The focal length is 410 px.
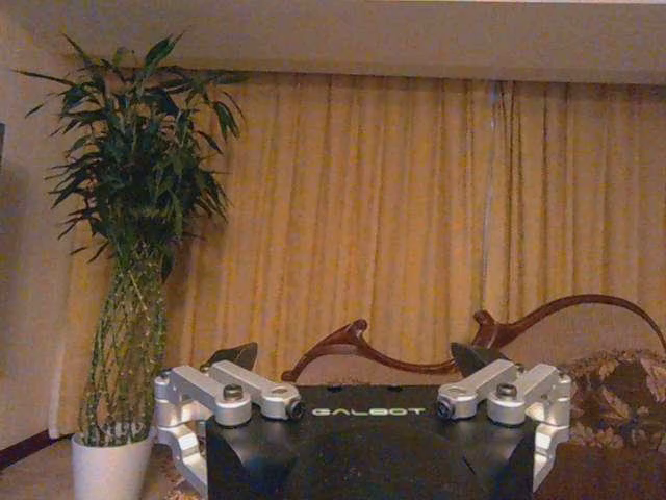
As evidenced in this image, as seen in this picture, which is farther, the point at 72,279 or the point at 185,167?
the point at 72,279

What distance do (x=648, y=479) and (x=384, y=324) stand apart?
1832 mm

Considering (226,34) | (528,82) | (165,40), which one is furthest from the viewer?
(528,82)

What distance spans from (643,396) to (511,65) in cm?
173.0

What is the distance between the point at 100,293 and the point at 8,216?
0.630 meters

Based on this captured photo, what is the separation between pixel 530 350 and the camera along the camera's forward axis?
70.35 inches

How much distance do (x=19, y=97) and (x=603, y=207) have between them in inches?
128.09

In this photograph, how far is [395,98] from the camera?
249.2 cm

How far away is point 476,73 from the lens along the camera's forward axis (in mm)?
2351

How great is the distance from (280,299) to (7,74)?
1.792 m

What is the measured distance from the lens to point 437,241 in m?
2.407

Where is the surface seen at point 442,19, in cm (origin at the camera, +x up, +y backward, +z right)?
(106.4, -183.9, 48.8)

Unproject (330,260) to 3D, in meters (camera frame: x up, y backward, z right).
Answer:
(-0.039, -2.434, -0.027)

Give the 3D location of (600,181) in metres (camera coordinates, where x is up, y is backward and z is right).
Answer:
(0.428, -2.395, 1.569)

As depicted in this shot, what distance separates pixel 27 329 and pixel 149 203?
1.185 m

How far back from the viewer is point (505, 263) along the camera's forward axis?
2.363 metres

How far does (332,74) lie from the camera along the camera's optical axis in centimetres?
251.7

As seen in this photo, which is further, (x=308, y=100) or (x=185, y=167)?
(x=308, y=100)

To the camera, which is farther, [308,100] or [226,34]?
[308,100]

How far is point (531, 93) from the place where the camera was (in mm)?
2468

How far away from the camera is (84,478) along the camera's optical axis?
5.386ft

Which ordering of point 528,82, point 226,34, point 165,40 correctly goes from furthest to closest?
point 528,82, point 226,34, point 165,40

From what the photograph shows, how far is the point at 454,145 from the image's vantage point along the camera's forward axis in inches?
96.11
